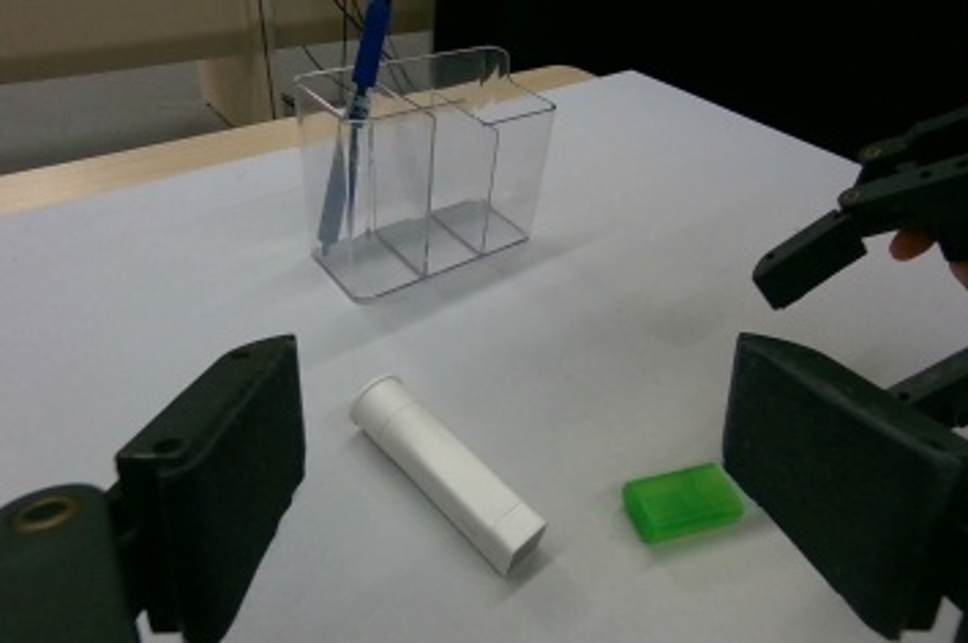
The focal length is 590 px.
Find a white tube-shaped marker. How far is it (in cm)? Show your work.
Location: (478, 502)
Edges: (363, 388), (527, 552)
Size in the image = √((527 - 363)² + (552 - 388)²) = 232 px
Real size ≈ 9.0 cm
Distance from the camera = focal length × real size / size in the image = 590 × 9.0 / 232 = 22.9 cm
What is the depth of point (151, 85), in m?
2.175
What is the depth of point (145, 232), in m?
0.347
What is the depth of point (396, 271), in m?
0.318
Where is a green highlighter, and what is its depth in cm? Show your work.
Location: (683, 502)
Edges: (677, 472), (692, 533)
Size in the image = √((692 - 677)² + (533 - 472)²) = 63 px
Real size ≈ 2.3 cm
Distance from the camera = focal length × real size / size in the image = 590 × 2.3 / 63 = 21.5 cm
